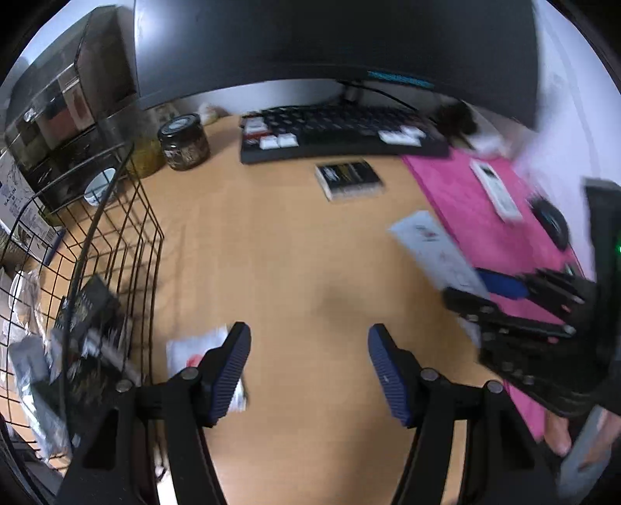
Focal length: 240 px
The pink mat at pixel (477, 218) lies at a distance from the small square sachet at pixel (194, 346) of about 34.8 centimetres.
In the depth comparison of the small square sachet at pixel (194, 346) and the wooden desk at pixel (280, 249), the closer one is the small square sachet.
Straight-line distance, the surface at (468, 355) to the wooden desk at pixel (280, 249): 20.5 centimetres.
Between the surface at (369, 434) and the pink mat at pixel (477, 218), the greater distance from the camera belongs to the pink mat at pixel (477, 218).
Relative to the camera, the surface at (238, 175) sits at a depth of 27.7 centimetres.
